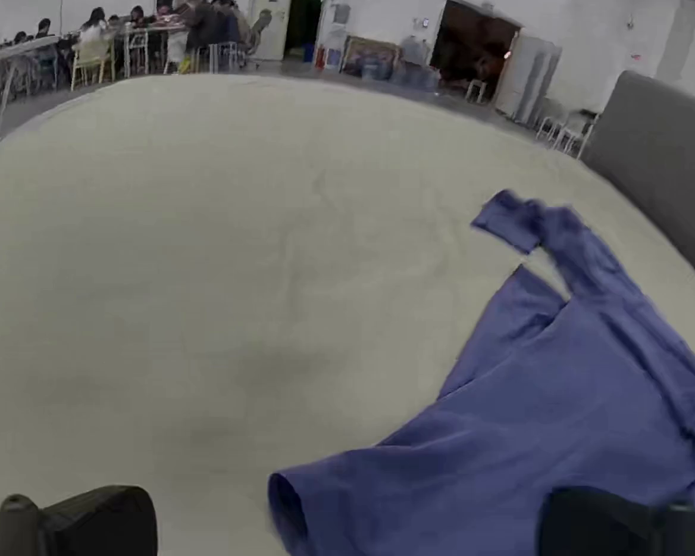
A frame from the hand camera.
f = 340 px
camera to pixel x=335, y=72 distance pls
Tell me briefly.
Pixel x=335, y=72 lies at roughly 555.1 centimeters from the camera.
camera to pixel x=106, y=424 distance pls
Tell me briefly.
Pixel x=106, y=424 lies at roughly 15.3 centimeters from the camera.
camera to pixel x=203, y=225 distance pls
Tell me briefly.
Pixel x=203, y=225 lies at roughly 31.4 centimeters from the camera.
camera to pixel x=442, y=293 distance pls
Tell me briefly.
Pixel x=442, y=293 lies at roughly 29.7 centimeters from the camera.
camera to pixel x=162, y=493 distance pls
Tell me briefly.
Pixel x=162, y=493 lies at roughly 13.4 centimeters from the camera.
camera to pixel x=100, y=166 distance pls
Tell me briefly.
Pixel x=100, y=166 lies at roughly 39.8 centimeters from the camera.
